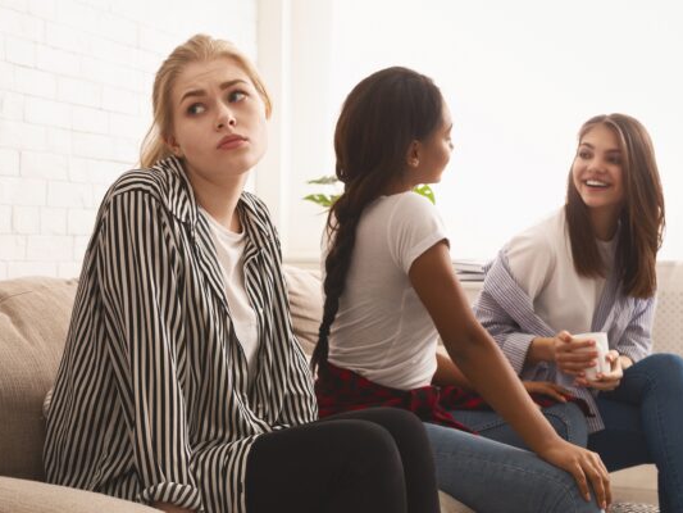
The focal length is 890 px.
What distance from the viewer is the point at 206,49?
151cm

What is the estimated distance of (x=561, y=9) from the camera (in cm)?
367

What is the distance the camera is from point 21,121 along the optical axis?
2624 millimetres

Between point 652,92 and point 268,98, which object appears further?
point 652,92

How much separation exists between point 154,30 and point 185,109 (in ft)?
6.27

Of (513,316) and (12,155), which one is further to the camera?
(12,155)

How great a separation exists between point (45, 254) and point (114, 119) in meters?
0.56

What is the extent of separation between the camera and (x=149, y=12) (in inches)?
127

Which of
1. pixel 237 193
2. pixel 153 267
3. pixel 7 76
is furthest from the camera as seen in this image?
pixel 7 76

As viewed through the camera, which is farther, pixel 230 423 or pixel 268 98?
pixel 268 98

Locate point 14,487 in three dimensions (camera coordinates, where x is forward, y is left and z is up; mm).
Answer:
(1168, 425, -301)

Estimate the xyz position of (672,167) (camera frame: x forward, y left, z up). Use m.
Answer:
(3.48, -1.30, 0.35)

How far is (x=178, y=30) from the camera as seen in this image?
342cm

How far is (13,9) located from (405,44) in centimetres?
184

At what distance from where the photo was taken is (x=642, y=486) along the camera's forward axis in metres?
3.44

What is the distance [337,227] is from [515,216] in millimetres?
2201

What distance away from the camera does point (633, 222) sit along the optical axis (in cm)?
224

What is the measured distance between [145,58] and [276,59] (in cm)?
93

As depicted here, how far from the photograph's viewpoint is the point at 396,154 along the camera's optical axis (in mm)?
1634

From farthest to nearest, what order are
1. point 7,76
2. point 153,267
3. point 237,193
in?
point 7,76
point 237,193
point 153,267

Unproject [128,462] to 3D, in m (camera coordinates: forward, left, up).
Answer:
(1.27, 0.30, -0.29)

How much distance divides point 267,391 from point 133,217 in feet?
1.23

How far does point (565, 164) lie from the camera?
3660 mm
